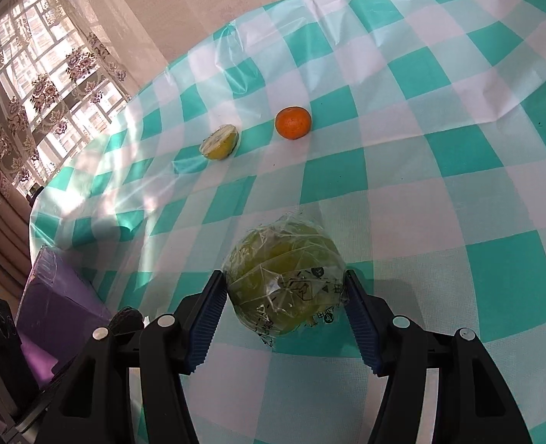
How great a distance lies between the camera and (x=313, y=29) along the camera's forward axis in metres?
0.242

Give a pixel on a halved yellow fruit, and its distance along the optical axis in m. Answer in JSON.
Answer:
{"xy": [220, 142], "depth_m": 0.301}

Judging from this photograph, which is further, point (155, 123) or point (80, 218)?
point (155, 123)

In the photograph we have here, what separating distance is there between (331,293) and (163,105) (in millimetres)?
457

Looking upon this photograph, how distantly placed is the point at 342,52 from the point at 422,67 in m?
0.108

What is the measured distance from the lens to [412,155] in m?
0.159

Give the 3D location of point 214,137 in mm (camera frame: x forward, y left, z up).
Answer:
(324, 86, 123)

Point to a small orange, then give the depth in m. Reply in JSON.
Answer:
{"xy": [293, 123], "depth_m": 0.243}

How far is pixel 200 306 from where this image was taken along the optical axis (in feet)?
0.285

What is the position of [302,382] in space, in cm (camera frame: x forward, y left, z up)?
(10.5, -1.5, -8.6)

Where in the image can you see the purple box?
(51, 299)

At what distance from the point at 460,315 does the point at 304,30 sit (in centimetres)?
35.4

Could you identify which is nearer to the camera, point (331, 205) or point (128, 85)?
point (331, 205)

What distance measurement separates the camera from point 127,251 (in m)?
0.321

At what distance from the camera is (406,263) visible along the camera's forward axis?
4.61 inches

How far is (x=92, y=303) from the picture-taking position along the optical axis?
0.706 ft

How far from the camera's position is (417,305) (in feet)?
0.328

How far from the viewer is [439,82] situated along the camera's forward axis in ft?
0.544

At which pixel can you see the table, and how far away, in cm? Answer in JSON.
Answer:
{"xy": [473, 135], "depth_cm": 13.5}

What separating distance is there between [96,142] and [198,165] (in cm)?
31.7

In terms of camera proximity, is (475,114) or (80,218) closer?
(475,114)
